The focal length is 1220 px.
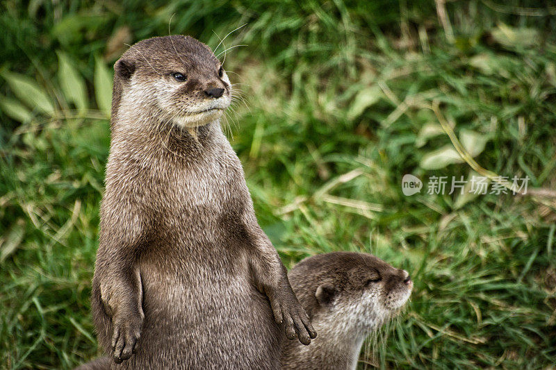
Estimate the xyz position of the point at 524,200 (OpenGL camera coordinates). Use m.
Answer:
(1.46, -0.09, -7.25)

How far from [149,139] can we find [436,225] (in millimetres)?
3448

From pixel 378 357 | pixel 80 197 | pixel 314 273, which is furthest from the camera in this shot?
pixel 80 197

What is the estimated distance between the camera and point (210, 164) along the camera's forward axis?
4273mm

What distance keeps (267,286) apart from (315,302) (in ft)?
2.23

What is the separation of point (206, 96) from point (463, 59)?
4.82m

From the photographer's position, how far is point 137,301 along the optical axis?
4.07 meters

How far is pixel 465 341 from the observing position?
6.28 meters

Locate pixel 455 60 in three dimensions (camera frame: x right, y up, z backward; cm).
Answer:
(123, 87, -845)

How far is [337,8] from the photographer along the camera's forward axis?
29.4 feet

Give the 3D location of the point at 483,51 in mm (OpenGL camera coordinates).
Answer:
(1401, 910, -8320)

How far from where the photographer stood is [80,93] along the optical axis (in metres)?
8.45

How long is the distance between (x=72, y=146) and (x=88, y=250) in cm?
124

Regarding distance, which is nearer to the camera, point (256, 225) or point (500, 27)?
point (256, 225)

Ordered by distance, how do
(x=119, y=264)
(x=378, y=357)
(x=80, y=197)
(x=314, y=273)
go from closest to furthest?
(x=119, y=264) → (x=314, y=273) → (x=378, y=357) → (x=80, y=197)

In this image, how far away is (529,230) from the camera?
22.3ft

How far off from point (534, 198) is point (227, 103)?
360 centimetres

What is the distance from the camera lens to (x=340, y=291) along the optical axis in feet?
16.4

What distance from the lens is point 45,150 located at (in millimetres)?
7992

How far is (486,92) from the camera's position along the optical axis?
26.6ft

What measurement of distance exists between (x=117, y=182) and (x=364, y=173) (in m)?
3.90

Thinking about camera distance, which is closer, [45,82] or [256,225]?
[256,225]

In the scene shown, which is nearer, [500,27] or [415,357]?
[415,357]
